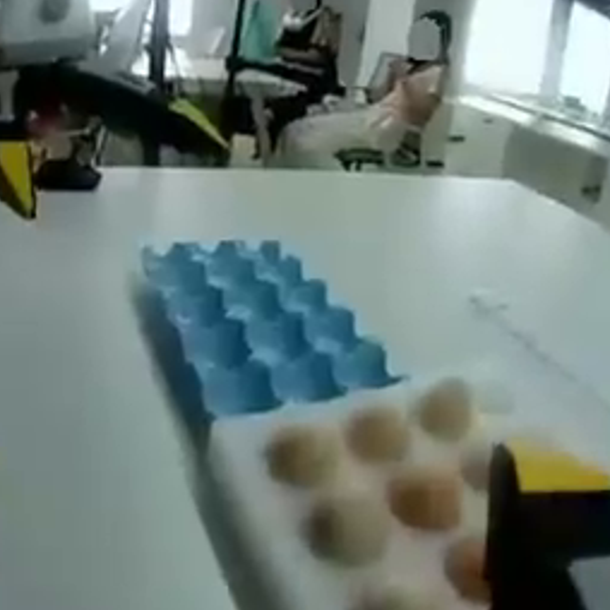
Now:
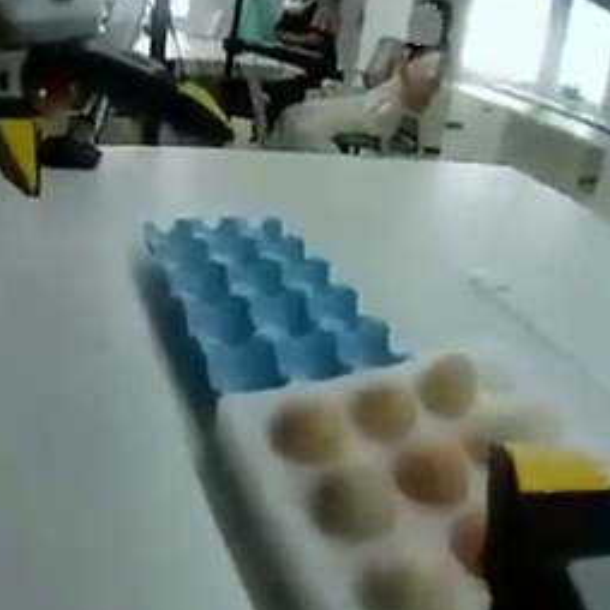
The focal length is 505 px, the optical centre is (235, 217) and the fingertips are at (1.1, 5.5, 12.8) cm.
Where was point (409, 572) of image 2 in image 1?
[401, 598]
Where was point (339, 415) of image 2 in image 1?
[333, 439]
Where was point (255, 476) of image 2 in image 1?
[248, 502]
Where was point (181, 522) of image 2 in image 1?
[175, 546]
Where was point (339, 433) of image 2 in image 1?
[333, 456]
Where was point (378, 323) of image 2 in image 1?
[375, 344]
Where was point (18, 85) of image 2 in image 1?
[10, 108]
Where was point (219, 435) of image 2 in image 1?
[213, 461]
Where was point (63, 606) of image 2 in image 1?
out of view
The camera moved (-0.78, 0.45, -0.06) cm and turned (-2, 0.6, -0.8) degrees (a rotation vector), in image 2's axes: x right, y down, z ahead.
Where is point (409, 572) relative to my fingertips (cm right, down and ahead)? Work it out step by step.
Match in image 1: (401, 598)
Lens distortion: significant, but it mostly cancels in the depth
Corrected for the turn = (401, 598) rotated by (2, -0.6, 0.8) degrees = (386, 572)
Shift in x = 386 - 409 = -23 px
Pixels from centre = 386 - 235 = 151 px
Depth = (focal length * move right - pixels from centre * move ahead) / shift = (505 * (-0.78) - 151 * (-0.06)) / (-23) = (-393.9 - (-9.06)) / (-23) = -384.84 / (-23) = 16.7 cm
Right of the camera ~ 7.4 cm
Down from the camera ~ 15.2 cm
Offset = (right, down, depth) - fingertips = (7.4, 15.2, 16.7) - (1.1, 5.5, 12.8) = (6.3, 9.7, 3.9) cm
If I closed now, would that point be between the fingertips? no
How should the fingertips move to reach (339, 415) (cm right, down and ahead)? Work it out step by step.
Match in image 1: (333, 439)
Lens distortion: too large to triangulate
Depth ~ 26.5 cm
Right of the camera ~ 5.9 cm
Down from the camera ~ 11.2 cm
Offset = (right, down, depth) - fingertips = (5.9, 11.2, 26.5) - (1.1, 5.5, 12.8) = (4.8, 5.7, 13.7) cm
If I closed now, would that point be between the fingertips? no
